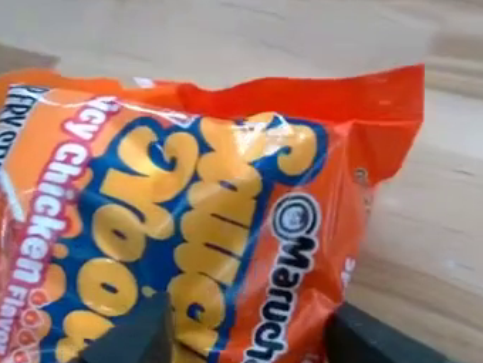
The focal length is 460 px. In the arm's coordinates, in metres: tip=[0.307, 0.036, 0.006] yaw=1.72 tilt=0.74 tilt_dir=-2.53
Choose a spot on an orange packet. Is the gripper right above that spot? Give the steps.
Orange packet: pixel (168, 200)
Where the gripper would land: (249, 323)
Error right in the picture ≈ -0.012 m
Error up in the picture ≈ 0.026 m
Picture right, in the arm's axes = (cos(yaw), sin(yaw)) = (cos(1.72), sin(1.72)) = (-0.149, 0.989)
Picture up, in the arm's axes = (-sin(yaw), cos(yaw)) = (-0.989, -0.149)
Move = error right · picture right + error up · picture up = -0.012 · (-0.149, 0.989) + 0.026 · (-0.989, -0.149) = (-0.024, -0.016) m
New position = tip + move = (0.307, 0.036) + (-0.024, -0.016) = (0.283, 0.020) m
Length of the move = √((-0.024)² + (-0.016)²) = 0.029 m
Lined up (within 0.02 m)? 0.029 ≥ 0.02, so no
